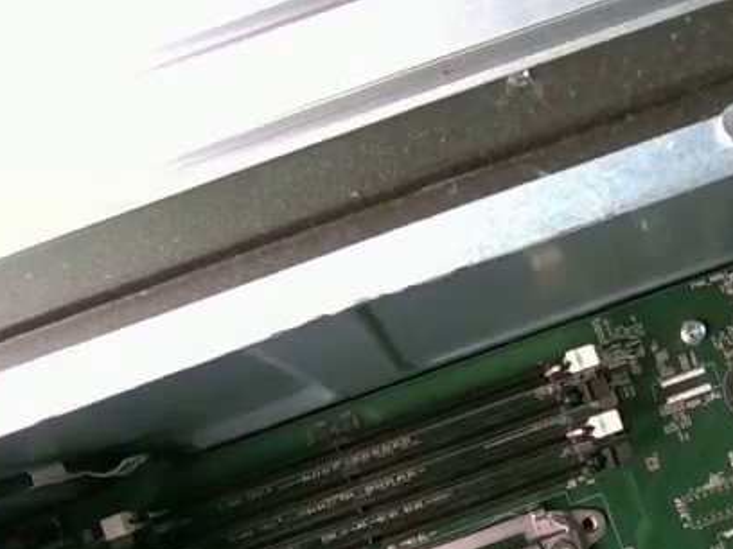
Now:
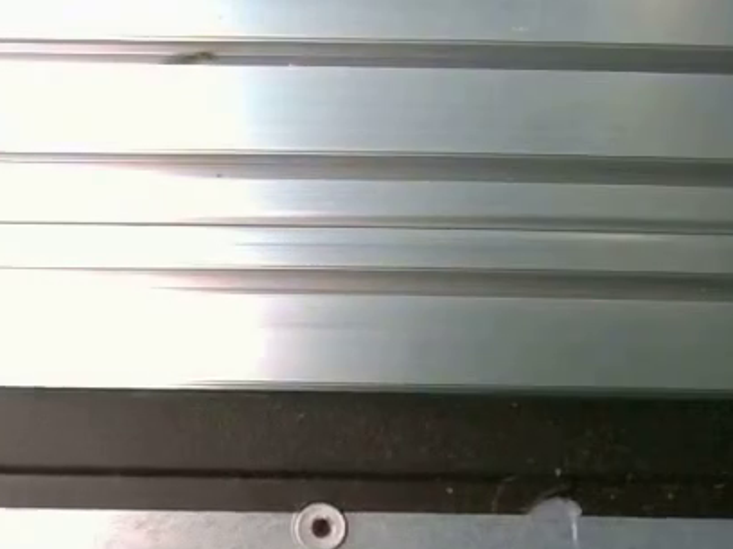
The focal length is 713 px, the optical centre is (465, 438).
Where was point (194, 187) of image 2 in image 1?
out of view
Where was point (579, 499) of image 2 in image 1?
moved
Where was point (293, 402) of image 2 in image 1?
moved
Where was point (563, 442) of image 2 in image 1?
moved
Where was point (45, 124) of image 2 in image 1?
out of view
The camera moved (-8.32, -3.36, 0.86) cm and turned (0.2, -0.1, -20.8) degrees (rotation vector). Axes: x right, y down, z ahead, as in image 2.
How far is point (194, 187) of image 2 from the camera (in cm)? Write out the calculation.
Match in image 1: out of view, so can't triangulate
Estimated depth ≈ 24.6 cm
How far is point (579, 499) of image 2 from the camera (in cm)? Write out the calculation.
Match in image 1: it moved, so can't triangulate
Estimated depth ≈ 7.1 cm
